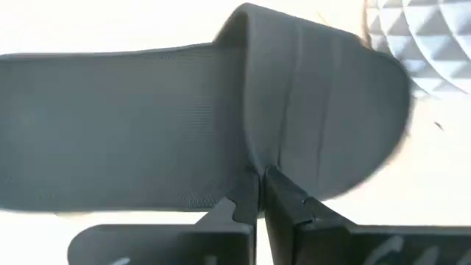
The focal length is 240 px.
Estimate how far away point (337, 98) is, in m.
0.141
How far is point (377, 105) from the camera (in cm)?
15.2
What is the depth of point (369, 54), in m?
0.149
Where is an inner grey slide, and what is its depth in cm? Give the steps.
Position in the image: (121, 135)
Opposite edges: (121, 54), (124, 207)
Span in pixels = sqrt((124 - 121)^2 + (207 - 54)^2) = 153 px
True span ≈ 8.6 cm
Depth = focal length * true span / span in pixels = 240 * 8.6 / 153 = 13.5 cm
